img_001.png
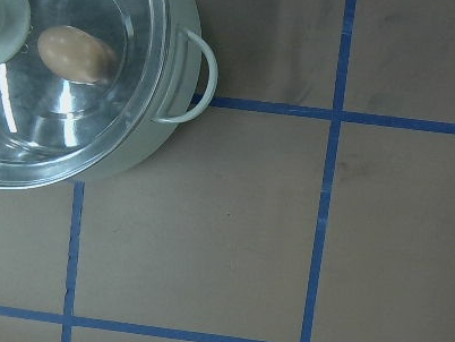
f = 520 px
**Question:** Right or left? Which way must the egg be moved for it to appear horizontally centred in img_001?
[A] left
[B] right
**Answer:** B

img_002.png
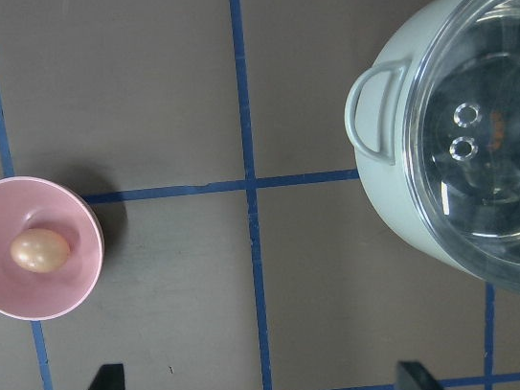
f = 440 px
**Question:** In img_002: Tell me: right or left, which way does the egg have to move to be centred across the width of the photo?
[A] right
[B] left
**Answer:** A

